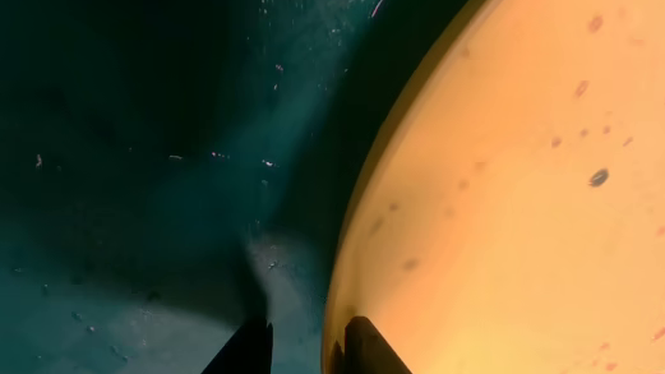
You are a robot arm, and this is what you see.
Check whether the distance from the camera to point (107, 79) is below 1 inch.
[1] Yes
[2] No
[2] No
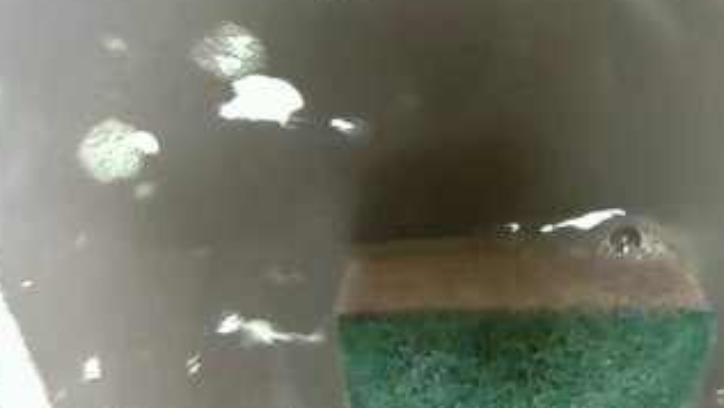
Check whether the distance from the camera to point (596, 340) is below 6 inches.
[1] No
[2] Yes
[2] Yes
